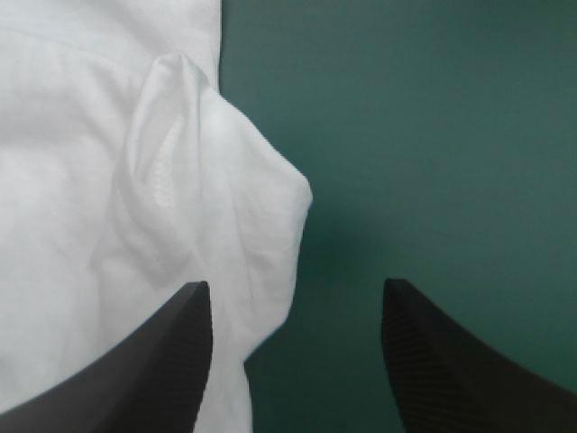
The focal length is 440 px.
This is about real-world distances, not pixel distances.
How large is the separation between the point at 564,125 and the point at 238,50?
0.143 meters

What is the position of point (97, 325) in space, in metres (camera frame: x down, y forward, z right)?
(0.054, 0.188, -0.079)

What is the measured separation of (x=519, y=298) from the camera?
195mm

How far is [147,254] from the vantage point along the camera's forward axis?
0.188m

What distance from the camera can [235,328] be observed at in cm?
19.1

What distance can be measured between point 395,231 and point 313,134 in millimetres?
54

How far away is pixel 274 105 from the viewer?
189 mm

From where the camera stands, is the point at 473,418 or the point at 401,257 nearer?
the point at 473,418

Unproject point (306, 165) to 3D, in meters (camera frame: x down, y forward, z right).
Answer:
(-0.013, 0.190, 0.008)

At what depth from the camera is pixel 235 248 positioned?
7.45 inches

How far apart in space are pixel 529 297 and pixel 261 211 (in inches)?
4.82

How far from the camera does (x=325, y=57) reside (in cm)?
18.9

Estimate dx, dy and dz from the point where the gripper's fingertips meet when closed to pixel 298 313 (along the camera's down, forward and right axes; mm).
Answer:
(19, 69, 3)

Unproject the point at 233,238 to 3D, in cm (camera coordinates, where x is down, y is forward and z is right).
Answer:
(1.8, 18.9, -2.3)

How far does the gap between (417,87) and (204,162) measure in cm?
9.6

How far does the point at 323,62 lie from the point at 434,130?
0.055m

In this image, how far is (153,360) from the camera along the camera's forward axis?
0.081 meters

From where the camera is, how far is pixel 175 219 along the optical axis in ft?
0.617

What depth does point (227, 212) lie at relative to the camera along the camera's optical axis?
189mm

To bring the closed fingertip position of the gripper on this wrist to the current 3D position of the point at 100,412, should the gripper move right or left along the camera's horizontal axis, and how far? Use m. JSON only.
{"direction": "left", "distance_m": 0.028}

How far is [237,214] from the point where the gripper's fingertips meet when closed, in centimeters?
7.4

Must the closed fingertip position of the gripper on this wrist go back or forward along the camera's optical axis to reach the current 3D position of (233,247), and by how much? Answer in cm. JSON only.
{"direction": "forward", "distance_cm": 6.7}

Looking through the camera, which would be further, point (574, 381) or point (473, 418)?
point (574, 381)
